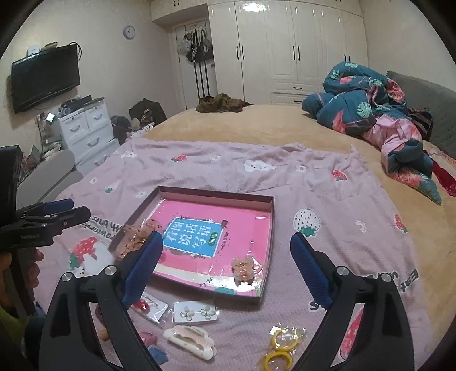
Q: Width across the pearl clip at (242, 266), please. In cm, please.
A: Best guess: 3.5 cm.
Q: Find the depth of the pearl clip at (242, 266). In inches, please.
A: Roughly 10.3 in.
